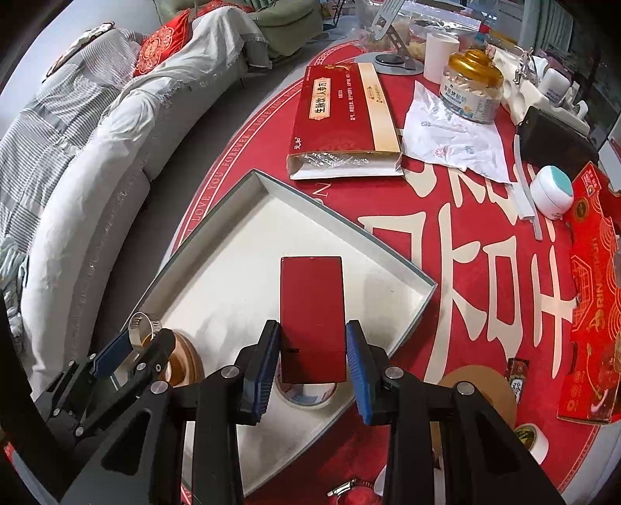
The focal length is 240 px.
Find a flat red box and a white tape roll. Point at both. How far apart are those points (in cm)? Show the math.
Flat red box: pixel (312, 311), depth: about 11.9 cm
White tape roll: pixel (310, 396), depth: about 15.2 cm
Difference in the image plane: about 7.0 cm
Depth difference = 15.2 - 11.9 = 3.3 cm
Straight-line distance = sqrt(difference in the image plane^2 + depth difference^2) = sqrt(7.0^2 + 3.3^2) = 7.7 cm
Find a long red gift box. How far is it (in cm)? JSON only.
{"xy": [341, 117], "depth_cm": 25.5}
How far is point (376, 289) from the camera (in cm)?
19.9
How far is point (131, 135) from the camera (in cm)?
55.1
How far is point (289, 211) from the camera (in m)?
0.24
